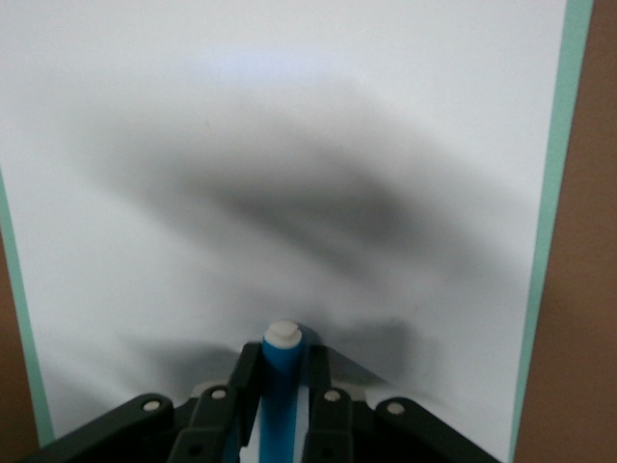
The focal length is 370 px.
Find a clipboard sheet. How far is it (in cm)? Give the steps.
Location: (288, 145)
Edge pixels: (14, 230), (535, 230)
Span in pixels = 535 - 14 = 521 px
Actual span ≈ 21.0 cm
Distance = focal length * actual span / span in pixels = 370 * 21.0 / 521 = 14.9 cm
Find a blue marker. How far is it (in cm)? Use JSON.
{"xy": [281, 386], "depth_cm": 14.6}
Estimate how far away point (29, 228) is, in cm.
15.4
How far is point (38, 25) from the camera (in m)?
0.136
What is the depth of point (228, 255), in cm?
15.1
